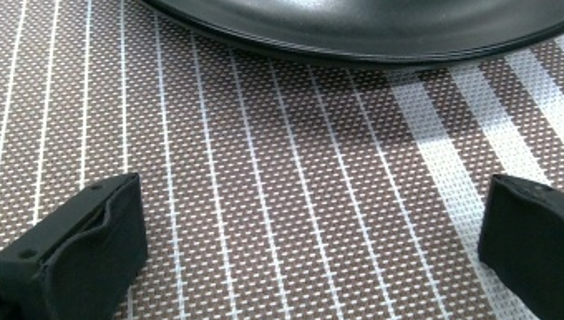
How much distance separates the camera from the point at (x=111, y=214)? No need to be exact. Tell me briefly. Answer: The point at (x=111, y=214) lies at roughly 72 millimeters from the camera.
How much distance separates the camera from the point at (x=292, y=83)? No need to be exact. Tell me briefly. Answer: The point at (x=292, y=83) lies at roughly 124 millimeters from the camera.
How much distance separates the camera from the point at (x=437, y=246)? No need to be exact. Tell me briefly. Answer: The point at (x=437, y=246) lies at roughly 97 millimeters from the camera.
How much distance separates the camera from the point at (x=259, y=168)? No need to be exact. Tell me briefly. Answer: The point at (x=259, y=168) lies at roughly 109 millimeters from the camera.
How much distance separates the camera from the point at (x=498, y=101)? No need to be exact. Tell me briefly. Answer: The point at (x=498, y=101) lies at roughly 121 millimeters from the camera.
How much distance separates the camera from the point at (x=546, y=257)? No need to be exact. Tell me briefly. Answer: The point at (x=546, y=257) lies at roughly 69 millimeters from the camera.
